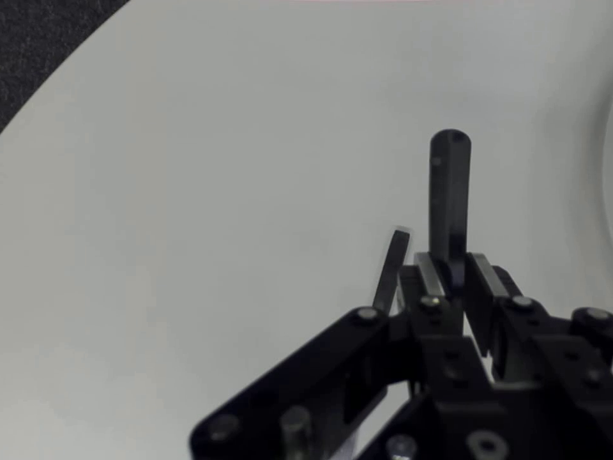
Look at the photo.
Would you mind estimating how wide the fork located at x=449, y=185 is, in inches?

Something like 0.6 in.

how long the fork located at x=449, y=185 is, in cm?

I'd put the fork located at x=449, y=185 at 5.1 cm.

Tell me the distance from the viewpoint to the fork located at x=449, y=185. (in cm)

Looks like 16.5 cm.

